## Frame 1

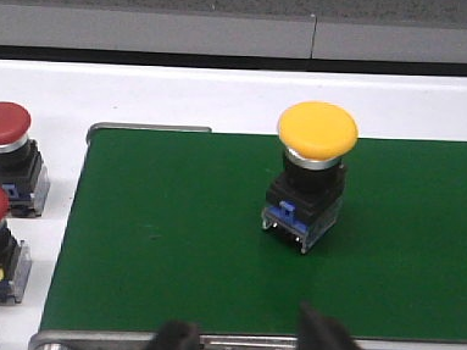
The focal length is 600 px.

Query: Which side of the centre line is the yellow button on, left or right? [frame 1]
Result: right
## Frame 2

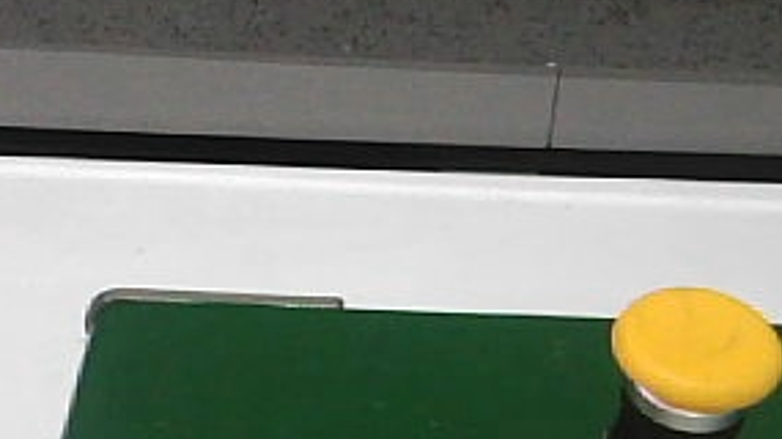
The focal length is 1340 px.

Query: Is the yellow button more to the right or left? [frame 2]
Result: right
